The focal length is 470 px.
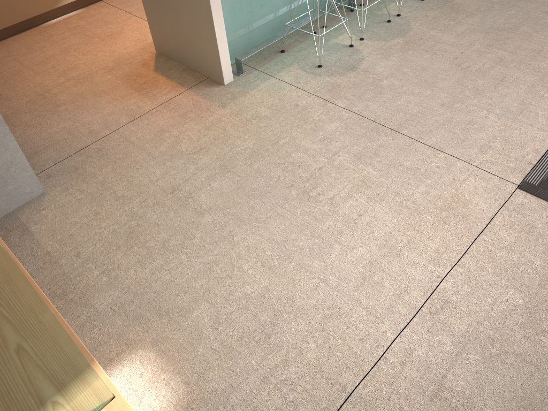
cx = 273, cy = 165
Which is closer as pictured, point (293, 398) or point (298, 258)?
point (293, 398)

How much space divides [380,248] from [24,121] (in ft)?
7.76

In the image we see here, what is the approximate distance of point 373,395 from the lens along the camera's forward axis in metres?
1.61

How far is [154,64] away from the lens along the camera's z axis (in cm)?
345

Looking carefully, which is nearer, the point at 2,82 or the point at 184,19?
the point at 184,19

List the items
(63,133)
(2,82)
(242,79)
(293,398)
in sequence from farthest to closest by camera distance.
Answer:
(2,82)
(242,79)
(63,133)
(293,398)

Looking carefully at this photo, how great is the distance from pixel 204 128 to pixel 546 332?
196cm

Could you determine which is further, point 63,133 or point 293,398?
point 63,133

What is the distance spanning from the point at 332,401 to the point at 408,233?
0.82m

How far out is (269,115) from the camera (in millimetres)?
2855

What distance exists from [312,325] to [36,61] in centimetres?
303

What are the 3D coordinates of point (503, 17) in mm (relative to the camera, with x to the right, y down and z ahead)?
(1719, -1110, 3537)

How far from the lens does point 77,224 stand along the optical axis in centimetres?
232

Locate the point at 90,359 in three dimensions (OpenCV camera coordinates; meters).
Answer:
(-0.62, 0.66, 1.60)

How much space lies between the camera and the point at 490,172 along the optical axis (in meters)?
2.35

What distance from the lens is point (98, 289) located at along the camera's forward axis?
202 cm

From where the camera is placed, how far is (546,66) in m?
3.00

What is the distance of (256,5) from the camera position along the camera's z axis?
10.8 feet

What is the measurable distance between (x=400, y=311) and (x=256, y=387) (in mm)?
613

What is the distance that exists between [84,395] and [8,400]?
0.25m

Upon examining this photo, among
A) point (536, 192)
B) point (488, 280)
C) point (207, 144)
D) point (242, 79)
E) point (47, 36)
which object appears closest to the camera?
point (488, 280)

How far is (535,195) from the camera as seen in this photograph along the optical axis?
7.25ft

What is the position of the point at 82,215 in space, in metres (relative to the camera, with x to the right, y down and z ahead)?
(-0.95, 0.25, 2.36)
